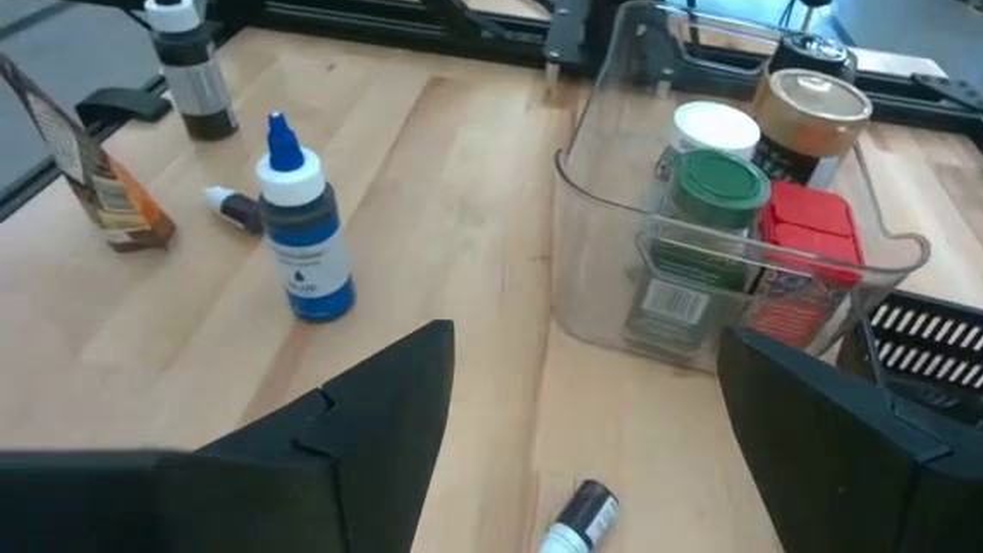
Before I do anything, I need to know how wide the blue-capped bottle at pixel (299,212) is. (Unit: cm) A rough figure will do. Roughly 3 cm.
